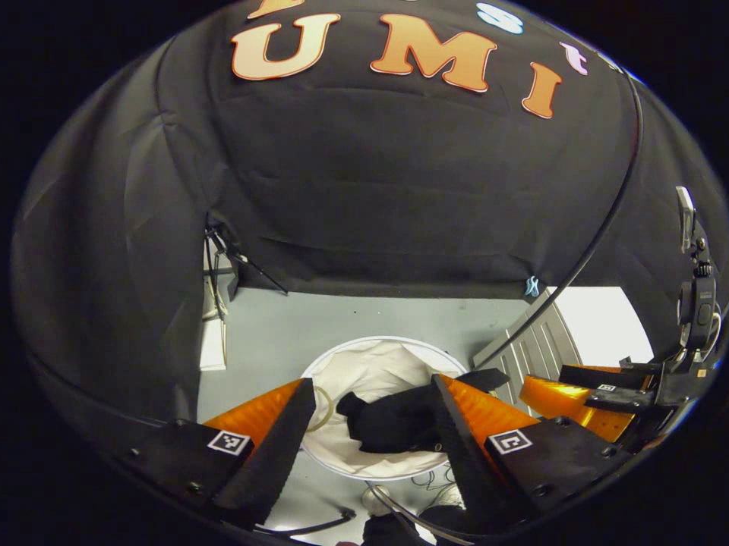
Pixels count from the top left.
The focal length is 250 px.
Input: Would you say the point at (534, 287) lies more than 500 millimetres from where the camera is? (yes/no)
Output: yes
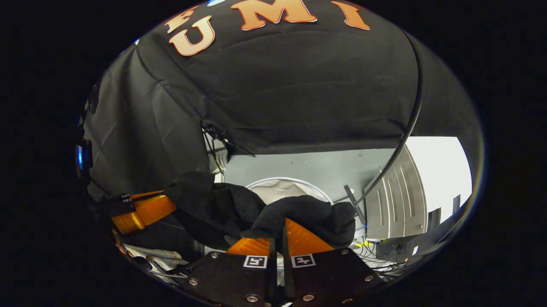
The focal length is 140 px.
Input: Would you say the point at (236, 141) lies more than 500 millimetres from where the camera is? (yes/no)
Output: yes
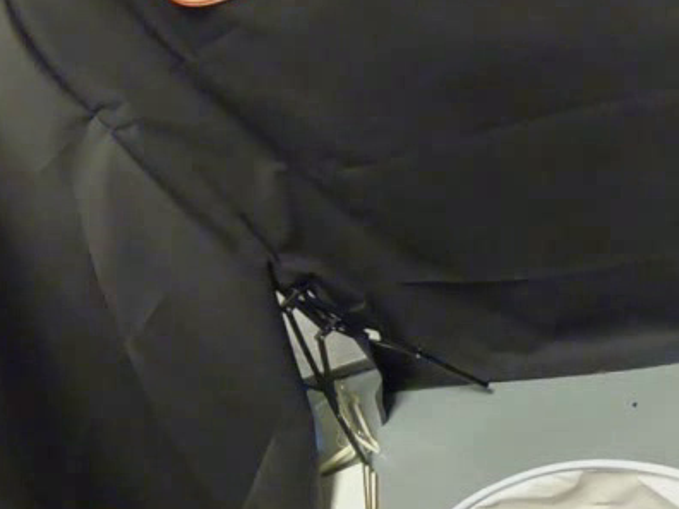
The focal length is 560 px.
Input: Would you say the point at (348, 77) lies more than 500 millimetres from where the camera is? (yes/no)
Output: yes
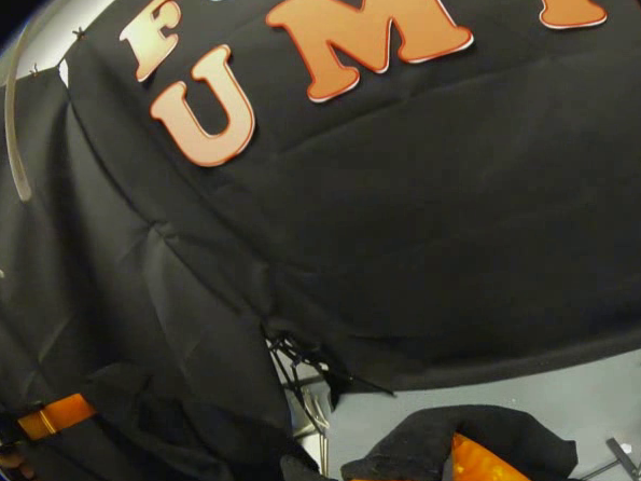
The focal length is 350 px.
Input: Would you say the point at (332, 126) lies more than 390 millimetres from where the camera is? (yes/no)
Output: yes
